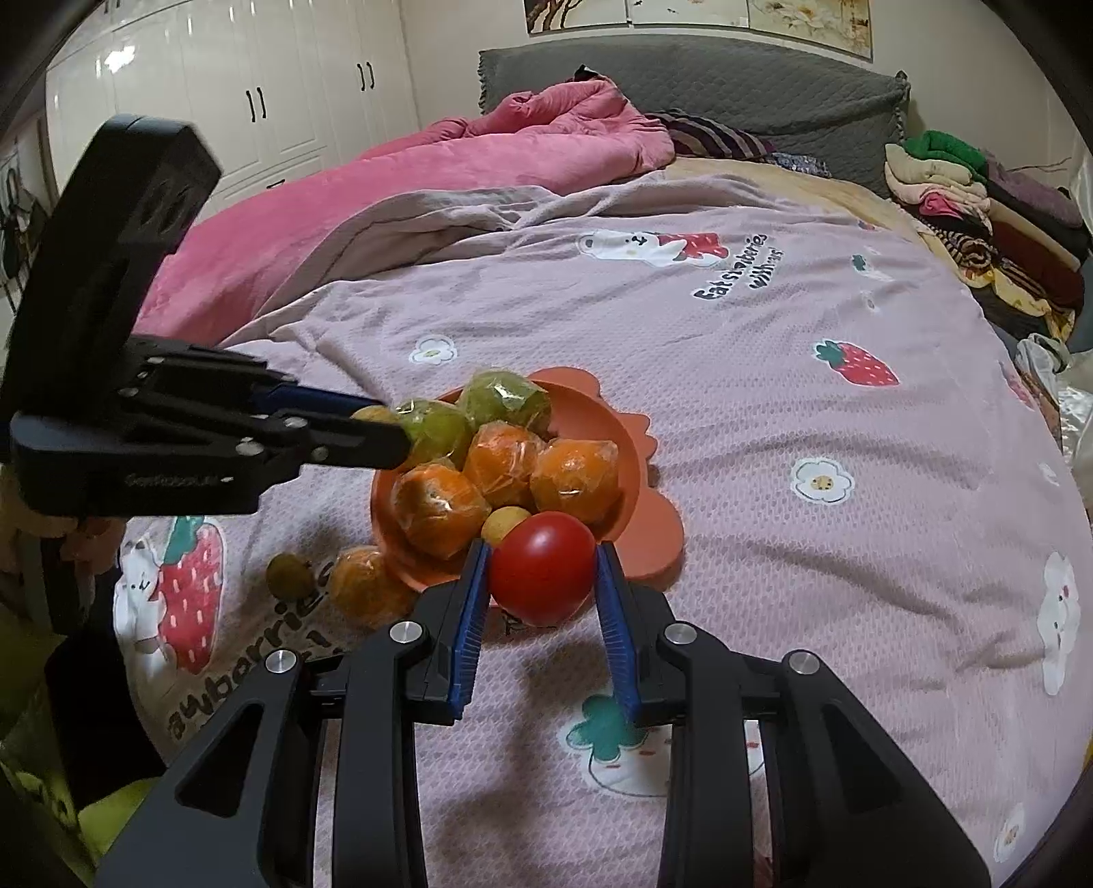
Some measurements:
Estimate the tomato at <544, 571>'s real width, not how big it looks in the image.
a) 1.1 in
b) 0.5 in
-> a
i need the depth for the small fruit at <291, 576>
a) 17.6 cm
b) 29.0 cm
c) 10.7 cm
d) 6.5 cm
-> a
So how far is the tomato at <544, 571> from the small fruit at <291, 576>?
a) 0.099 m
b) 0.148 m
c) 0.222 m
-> b
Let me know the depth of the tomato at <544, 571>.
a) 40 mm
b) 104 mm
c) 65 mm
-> b
